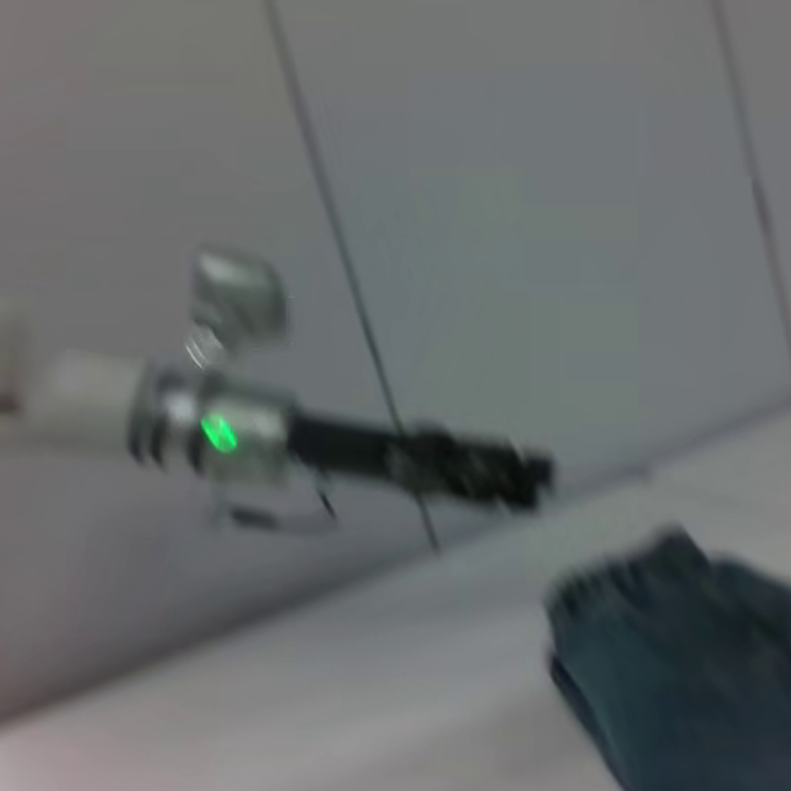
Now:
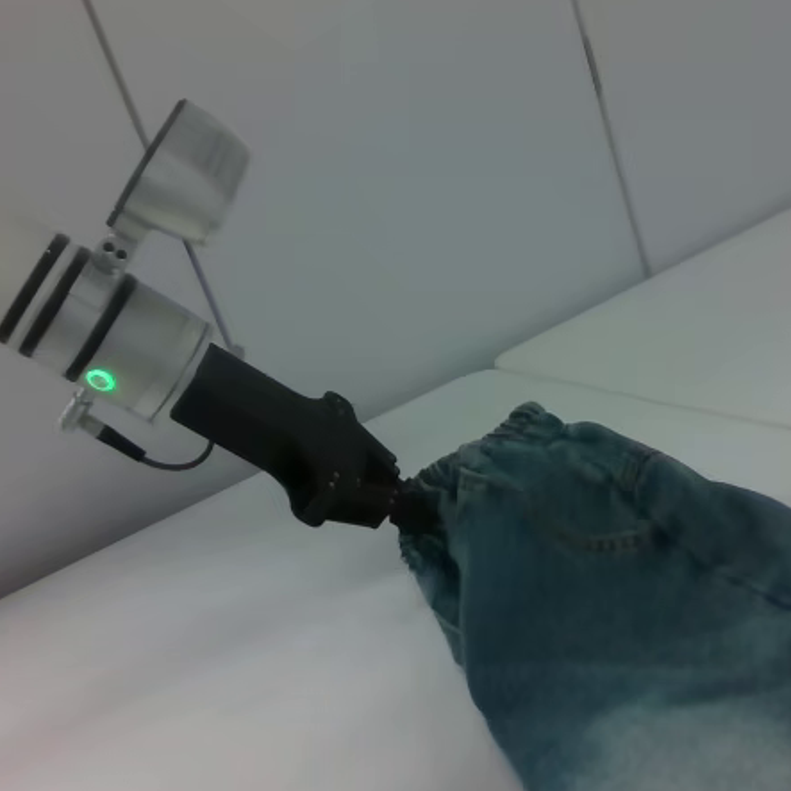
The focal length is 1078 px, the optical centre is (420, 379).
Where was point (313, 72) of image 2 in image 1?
[496, 198]
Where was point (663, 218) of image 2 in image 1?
out of view
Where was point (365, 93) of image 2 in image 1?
[541, 218]
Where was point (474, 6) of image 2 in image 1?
[648, 142]
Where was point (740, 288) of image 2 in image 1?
out of view
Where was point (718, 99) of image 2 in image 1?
out of view
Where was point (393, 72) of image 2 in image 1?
[569, 200]
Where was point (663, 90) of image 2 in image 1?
out of view
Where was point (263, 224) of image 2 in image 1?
[440, 332]
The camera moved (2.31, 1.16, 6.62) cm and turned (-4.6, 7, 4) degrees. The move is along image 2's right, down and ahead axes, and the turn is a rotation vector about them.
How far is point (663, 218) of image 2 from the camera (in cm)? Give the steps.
In image 1: out of view, so can't triangulate
Depth ≈ 105.1 cm
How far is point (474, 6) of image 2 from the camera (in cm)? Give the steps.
In image 1: (648, 142)
Lens distortion: small
Corrected for the turn = (648, 142) rotated by (4.6, -7, -4) degrees = (497, 43)
Shift in y = 43 − 6 = 37 px
Pixels from centre = 43 − 379 = -336 px
Depth = (focal length × move down − pixels from centre × move ahead) / shift = (1078 × 1.16 − (-336) × 6.62) / 37 = (1250.48 − (-2224.32)) / 37 = 3474.8 / 37 = 93.9 cm
